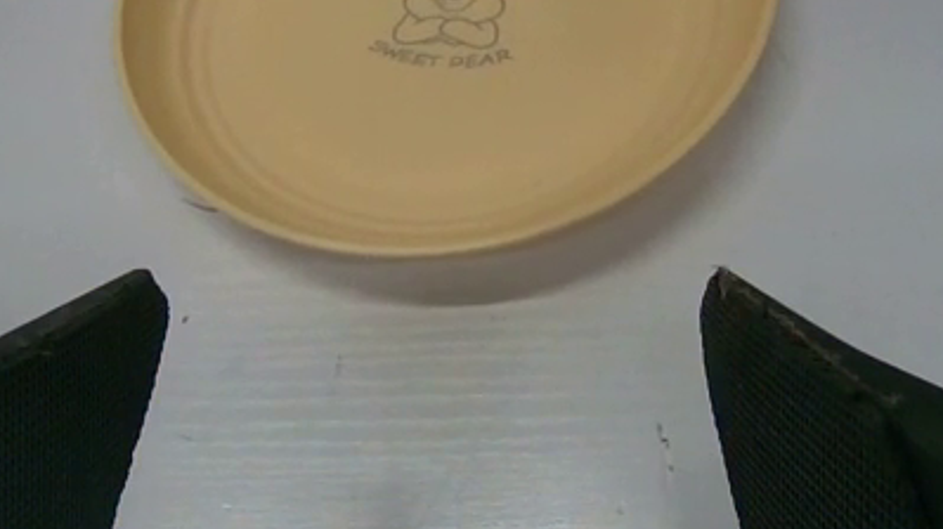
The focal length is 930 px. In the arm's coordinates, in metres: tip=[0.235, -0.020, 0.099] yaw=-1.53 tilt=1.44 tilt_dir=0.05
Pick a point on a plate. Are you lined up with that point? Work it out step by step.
Plate: at (433, 8)
Going straight down, the gripper lands at: (479, 449)
Error right in the picture ≈ -0.013 m
Error up in the picture ≈ 0.138 m
Picture right, in the arm's axes = (cos(yaw), sin(yaw)) = (cos(-1.53), sin(-1.53)) = (0.041, -0.999)
Picture up, in the arm's axes = (-sin(yaw), cos(yaw)) = (0.999, 0.041)
Move = error right × picture right + error up × picture up = -0.013 × (0.041, -0.999) + 0.138 × (0.999, 0.041) = (0.137, 0.019) m
Goal = tip + move = (0.235, -0.020) + (0.137, 0.019) = (0.372, -0.001) m
Distance to move = √(0.137² + 0.019²) = 0.138 m
Lined up (within 0.02 m)? 0.138 ≥ 0.02, so no
